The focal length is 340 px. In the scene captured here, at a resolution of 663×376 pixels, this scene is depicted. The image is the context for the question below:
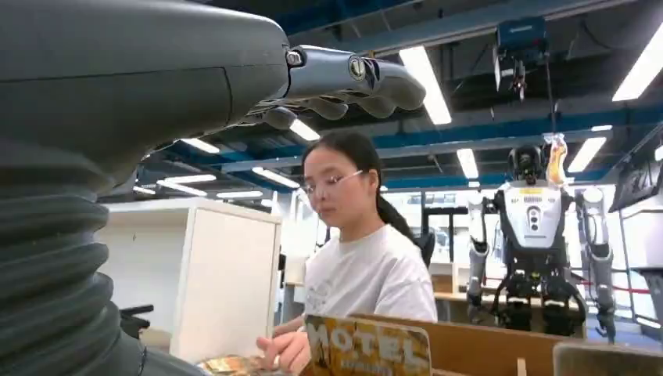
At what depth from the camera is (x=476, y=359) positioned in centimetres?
15.8

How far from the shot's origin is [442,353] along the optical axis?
16.4 cm
